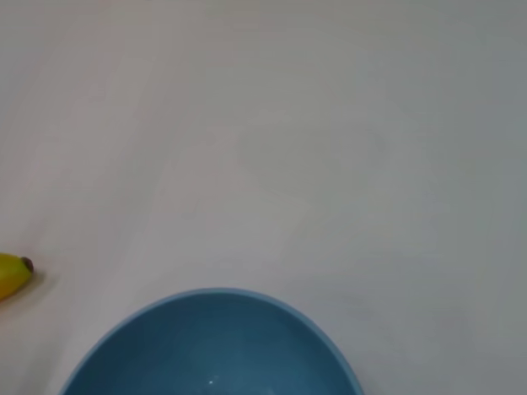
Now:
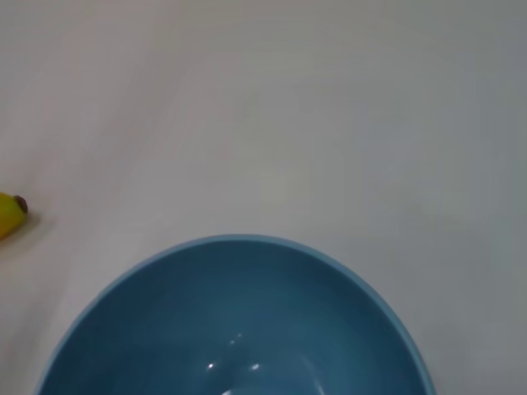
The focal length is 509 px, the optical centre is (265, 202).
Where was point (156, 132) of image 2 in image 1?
[148, 194]
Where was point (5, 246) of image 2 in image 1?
[12, 303]
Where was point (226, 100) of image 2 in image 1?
[210, 164]
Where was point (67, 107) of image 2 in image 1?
[68, 173]
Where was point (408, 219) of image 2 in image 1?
[368, 267]
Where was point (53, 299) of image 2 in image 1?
[56, 350]
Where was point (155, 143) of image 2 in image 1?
[147, 204]
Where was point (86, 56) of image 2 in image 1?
[85, 126]
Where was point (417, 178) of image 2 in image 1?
[376, 230]
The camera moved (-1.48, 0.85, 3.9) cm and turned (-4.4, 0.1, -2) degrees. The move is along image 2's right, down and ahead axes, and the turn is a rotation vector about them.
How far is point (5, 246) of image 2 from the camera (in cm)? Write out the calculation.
Match in image 1: (12, 303)
Lens distortion: small
Corrected for the turn = (12, 303) rotated by (4.4, -0.1, 2) degrees = (11, 254)
Shift in y = 254 - 246 = 8 px, too small to triangulate
Depth by eye ~ 33.2 cm
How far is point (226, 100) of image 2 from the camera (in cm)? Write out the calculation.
Match in image 1: (210, 164)
Lens distortion: small
Corrected for the turn = (210, 164) rotated by (4.4, -0.1, 2) degrees = (211, 122)
Shift in y = 122 - 100 = 22 px
Pixels from centre = 122 - 202 = -80 px
Depth = (focal length * move down - pixels from centre * move ahead) / shift = (509 * 0.85 - (-80) * 3.9) / 22 = (432.65 - (-312)) / 22 = 744.65 / 22 = 33.8 cm
